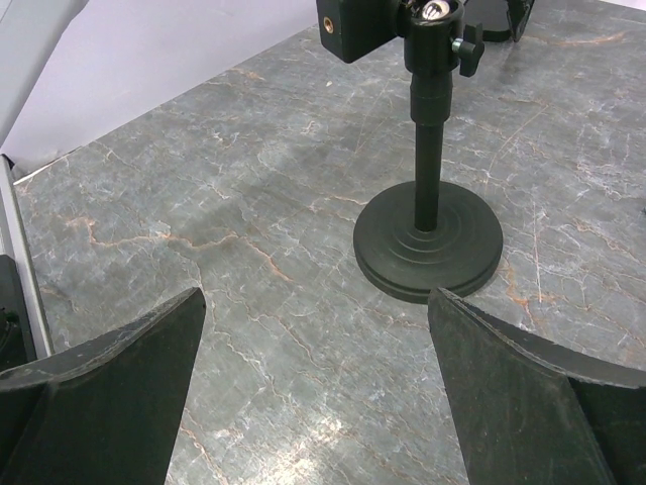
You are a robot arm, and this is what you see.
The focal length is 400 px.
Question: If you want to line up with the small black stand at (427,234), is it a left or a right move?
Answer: right

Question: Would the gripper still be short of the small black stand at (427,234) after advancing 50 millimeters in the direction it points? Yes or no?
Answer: yes

